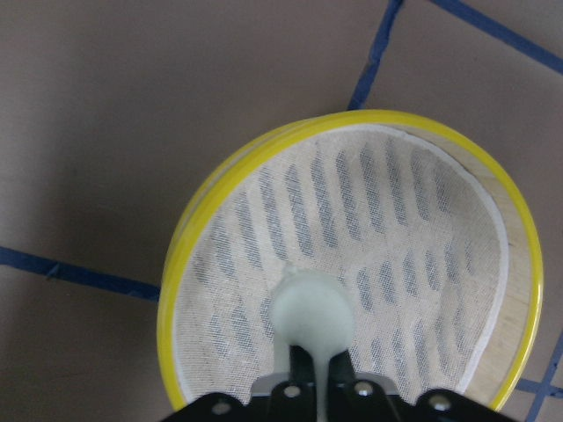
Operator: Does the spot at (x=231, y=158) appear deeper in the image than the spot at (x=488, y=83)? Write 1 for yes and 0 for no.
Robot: 0
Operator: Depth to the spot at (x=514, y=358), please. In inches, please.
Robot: 9.7 inches
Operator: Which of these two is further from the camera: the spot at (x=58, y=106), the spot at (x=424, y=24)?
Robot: the spot at (x=424, y=24)
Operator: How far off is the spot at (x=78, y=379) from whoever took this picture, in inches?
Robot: 9.9 inches
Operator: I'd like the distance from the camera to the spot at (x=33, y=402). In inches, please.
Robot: 9.8 inches
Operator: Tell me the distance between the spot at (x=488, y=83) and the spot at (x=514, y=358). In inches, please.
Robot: 7.2 inches
